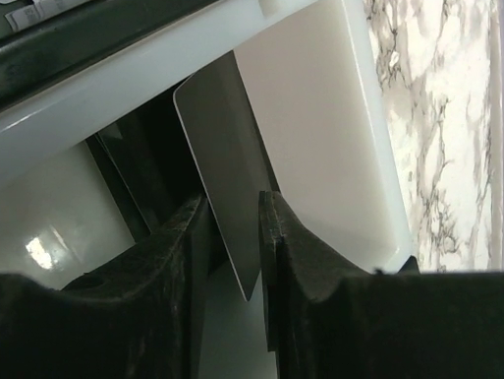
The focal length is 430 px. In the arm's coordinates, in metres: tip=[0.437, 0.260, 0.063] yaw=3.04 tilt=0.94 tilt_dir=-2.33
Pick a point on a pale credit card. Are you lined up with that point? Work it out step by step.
Pale credit card: pixel (224, 143)
Spot straight below the gripper: (194, 182)
Gap right in the picture ~ 0.013 m
Gap up in the picture ~ 0.014 m
Picture right, in the arm's axes = (cos(yaw), sin(yaw)) = (cos(3.04), sin(3.04)) = (-0.995, 0.101)
Picture up, in the arm's axes = (-sin(yaw), cos(yaw)) = (-0.101, -0.995)
Move = gap right * picture right + gap up * picture up = 0.013 * (-0.995, 0.101) + 0.014 * (-0.101, -0.995) = (-0.014, -0.013) m
Goal = tip + move = (0.437, 0.260) + (-0.014, -0.013) = (0.423, 0.247) m
Distance to move = sqrt((-0.014)**2 + (-0.013)**2) = 0.019 m
Lined up (within 0.02 m)? 0.019 < 0.02, so yes
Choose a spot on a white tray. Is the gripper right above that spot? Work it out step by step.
White tray: pixel (307, 54)
Spot straight below the gripper: (194, 182)
Gap right in the picture ~ 0.019 m
Gap up in the picture ~ 0.048 m
Picture right, in the arm's axes = (cos(yaw), sin(yaw)) = (cos(3.04), sin(3.04)) = (-0.995, 0.101)
Picture up, in the arm's axes = (-sin(yaw), cos(yaw)) = (-0.101, -0.995)
Move = gap right * picture right + gap up * picture up = 0.019 * (-0.995, 0.101) + 0.048 * (-0.101, -0.995) = (-0.024, -0.046) m
Goal = tip + move = (0.437, 0.260) + (-0.024, -0.046) = (0.413, 0.214) m
Distance to move = sqrt((-0.024)**2 + (-0.046)**2) = 0.052 m
Lined up (within 0.02 m)? 0.052 >= 0.02, so no
